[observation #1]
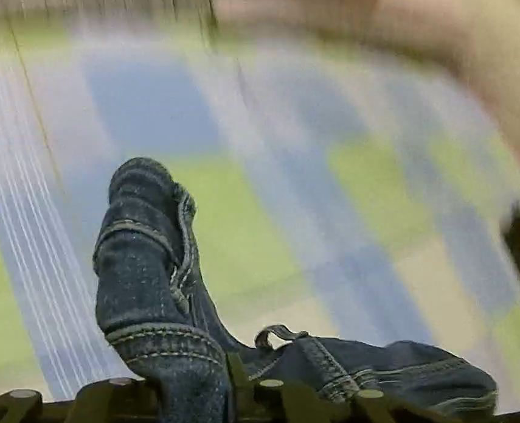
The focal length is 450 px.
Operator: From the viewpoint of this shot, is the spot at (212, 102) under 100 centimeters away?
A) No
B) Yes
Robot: B) Yes
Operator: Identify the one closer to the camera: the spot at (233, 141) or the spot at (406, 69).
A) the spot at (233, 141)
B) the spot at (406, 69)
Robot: A) the spot at (233, 141)
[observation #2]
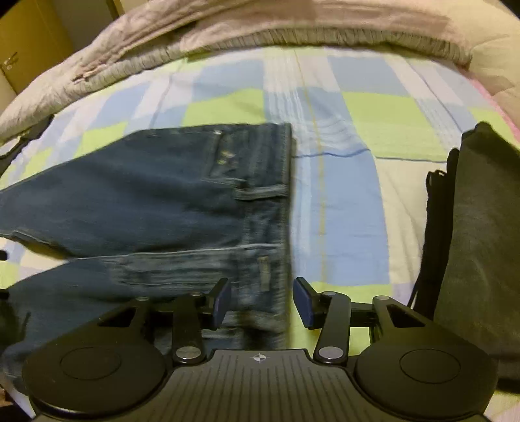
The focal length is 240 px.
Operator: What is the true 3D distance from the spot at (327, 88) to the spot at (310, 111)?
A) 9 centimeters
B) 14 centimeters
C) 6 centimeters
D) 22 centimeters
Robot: A) 9 centimeters
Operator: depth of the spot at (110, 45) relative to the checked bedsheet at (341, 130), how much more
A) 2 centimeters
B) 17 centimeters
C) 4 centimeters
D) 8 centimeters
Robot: B) 17 centimeters
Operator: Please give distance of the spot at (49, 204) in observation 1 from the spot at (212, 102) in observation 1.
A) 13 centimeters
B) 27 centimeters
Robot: B) 27 centimeters
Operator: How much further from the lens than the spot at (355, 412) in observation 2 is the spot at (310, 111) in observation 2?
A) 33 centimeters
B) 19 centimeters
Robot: A) 33 centimeters
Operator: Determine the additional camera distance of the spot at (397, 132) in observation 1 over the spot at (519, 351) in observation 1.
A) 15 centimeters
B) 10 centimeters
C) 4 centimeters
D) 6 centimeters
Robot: A) 15 centimeters
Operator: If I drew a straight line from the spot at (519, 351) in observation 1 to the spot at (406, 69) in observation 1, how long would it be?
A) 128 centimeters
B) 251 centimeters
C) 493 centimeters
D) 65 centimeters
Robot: D) 65 centimeters
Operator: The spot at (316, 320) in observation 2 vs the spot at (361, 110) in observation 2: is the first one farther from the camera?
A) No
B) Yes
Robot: A) No
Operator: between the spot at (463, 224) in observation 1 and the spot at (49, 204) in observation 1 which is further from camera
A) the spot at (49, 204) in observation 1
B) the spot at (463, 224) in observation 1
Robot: B) the spot at (463, 224) in observation 1
